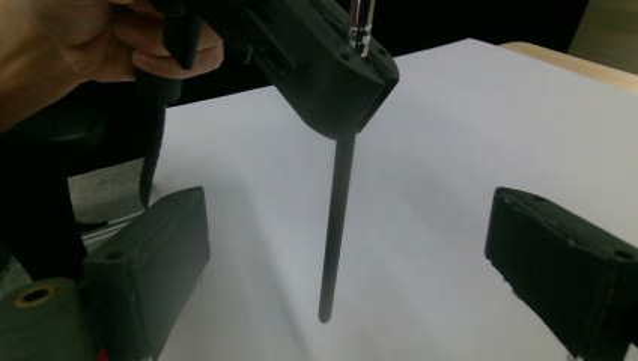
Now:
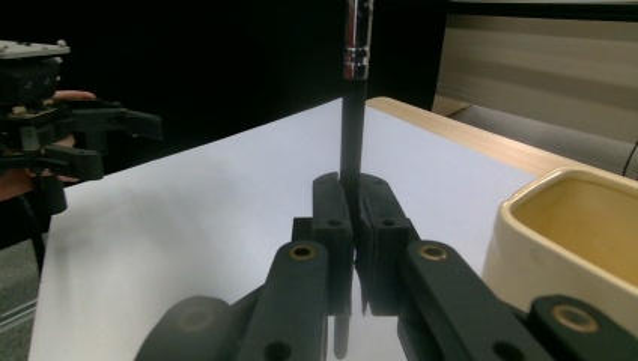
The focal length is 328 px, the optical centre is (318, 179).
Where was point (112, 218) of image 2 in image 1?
[215, 141]
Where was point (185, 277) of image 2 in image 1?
[296, 213]
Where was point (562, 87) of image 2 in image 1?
out of view
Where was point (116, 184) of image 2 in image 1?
[219, 108]
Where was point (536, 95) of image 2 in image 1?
out of view
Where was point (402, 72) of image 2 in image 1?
[530, 23]
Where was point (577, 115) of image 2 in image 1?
out of view
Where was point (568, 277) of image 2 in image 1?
out of view
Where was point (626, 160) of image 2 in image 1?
out of view
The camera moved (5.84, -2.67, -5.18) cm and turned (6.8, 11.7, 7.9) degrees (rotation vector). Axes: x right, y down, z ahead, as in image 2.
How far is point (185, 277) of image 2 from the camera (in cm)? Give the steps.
In image 1: (296, 213)
Lens distortion: small
Corrected for the turn = (296, 213) rotated by (-6.8, -11.7, -7.9) degrees = (234, 263)
Shift in x = 234 - 185 = 49 px
Pixels from centre = 234 - 318 = -84 px
Depth = (focal length × move right - pixels from centre × move ahead) / shift = (328 × 5.84 - (-84) × (-5.18)) / 49 = (1915.52 - 435.12) / 49 = 1480.4 / 49 = 30.2 cm
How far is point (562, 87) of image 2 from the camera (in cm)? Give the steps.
In image 1: out of view, so can't triangulate
Estimated depth ≈ 122.5 cm
